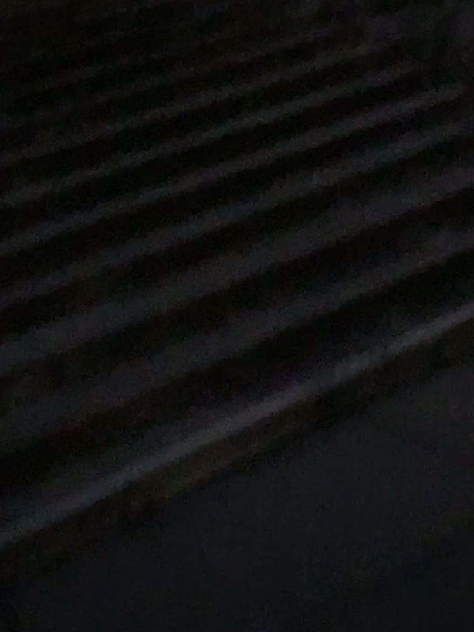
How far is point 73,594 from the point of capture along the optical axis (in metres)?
2.61

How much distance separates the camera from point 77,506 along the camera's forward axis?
2904 mm

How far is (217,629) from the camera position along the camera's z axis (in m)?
2.29

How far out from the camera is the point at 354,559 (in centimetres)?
241

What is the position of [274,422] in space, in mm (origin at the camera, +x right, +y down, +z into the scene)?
(130, 358, 3189)

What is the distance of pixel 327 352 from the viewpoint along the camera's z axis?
351cm

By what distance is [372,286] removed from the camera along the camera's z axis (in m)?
3.67

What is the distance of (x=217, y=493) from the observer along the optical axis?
9.51 feet

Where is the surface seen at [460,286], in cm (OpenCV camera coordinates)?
(91, -12, 378)

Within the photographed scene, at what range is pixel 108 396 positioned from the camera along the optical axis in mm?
3283

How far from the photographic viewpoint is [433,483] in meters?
2.63
